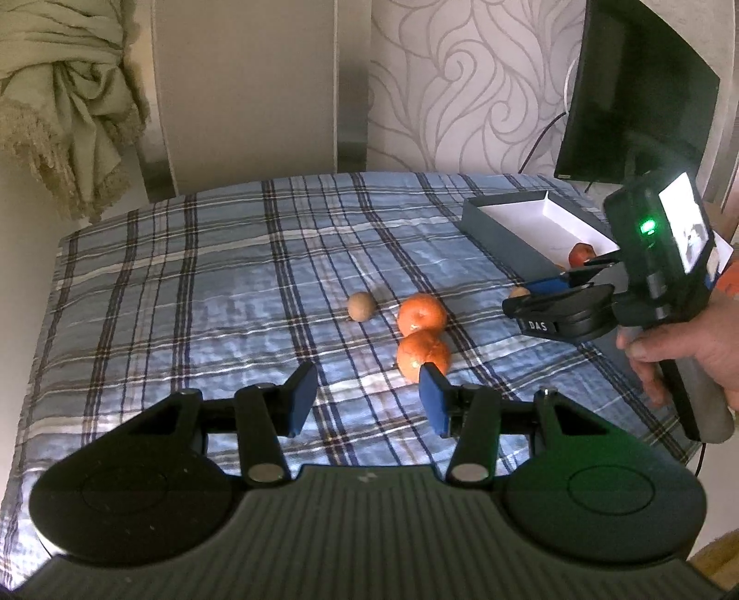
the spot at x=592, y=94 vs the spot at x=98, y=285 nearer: the spot at x=98, y=285
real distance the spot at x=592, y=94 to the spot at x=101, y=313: 95 centimetres
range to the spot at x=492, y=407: 9 centimetres
